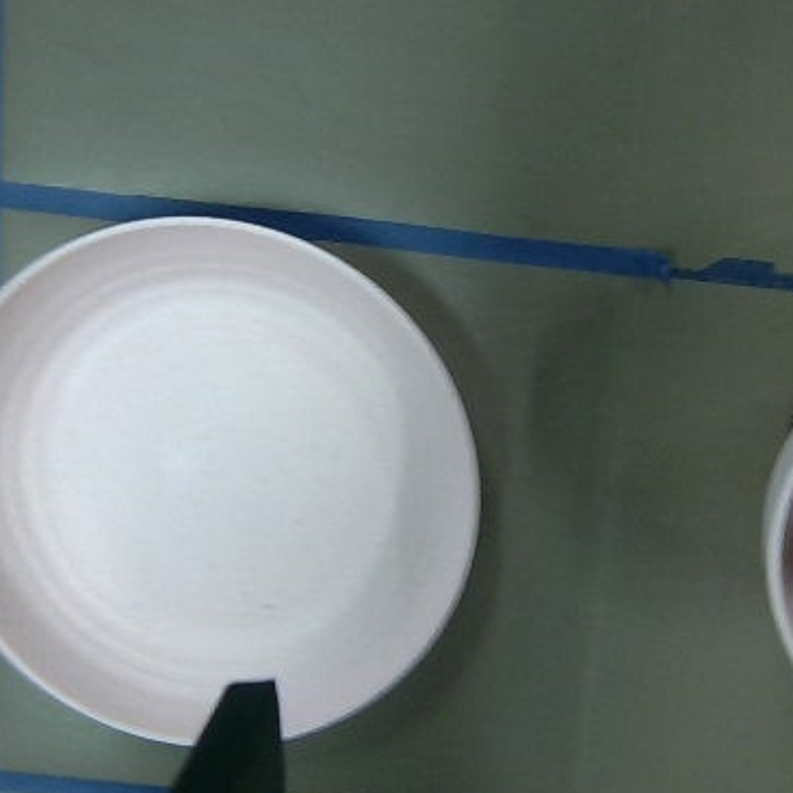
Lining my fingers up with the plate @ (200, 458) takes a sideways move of 12.9cm left.
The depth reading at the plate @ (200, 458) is 38.7cm.
